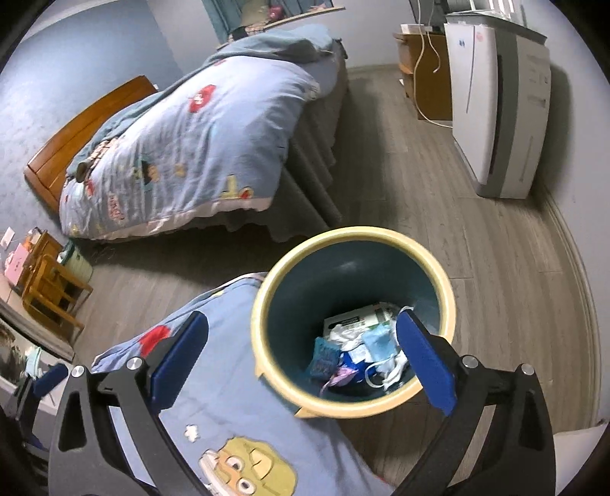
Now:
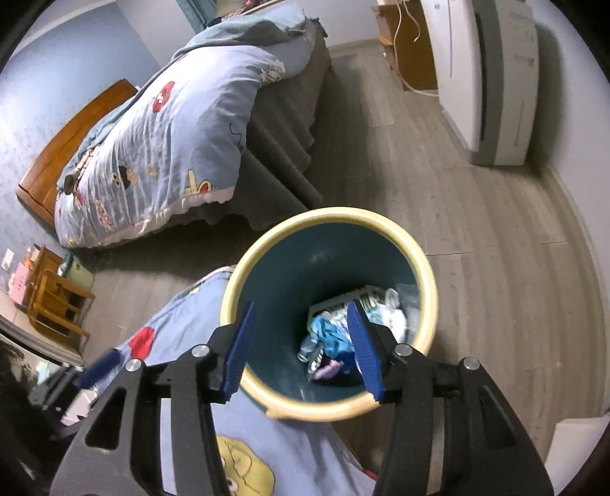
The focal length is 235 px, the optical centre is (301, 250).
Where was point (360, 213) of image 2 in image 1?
[388, 233]
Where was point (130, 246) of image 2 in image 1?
[135, 244]
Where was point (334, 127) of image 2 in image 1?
[350, 149]
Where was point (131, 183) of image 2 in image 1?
[152, 180]
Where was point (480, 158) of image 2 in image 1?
[487, 190]
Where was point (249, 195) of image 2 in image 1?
[275, 207]
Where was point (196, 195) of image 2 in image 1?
[235, 200]
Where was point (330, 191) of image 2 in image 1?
[345, 211]
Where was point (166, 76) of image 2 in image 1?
[202, 78]
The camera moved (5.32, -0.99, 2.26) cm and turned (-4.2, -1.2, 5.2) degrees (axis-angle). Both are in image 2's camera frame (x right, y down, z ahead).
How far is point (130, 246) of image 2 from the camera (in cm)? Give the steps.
In image 1: (135, 244)
Lens distortion: too large to triangulate
Estimated depth ~ 108.9 cm
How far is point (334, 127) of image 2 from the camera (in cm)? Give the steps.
In image 1: (350, 149)
Lens distortion: too large to triangulate
Estimated depth ~ 91.2 cm
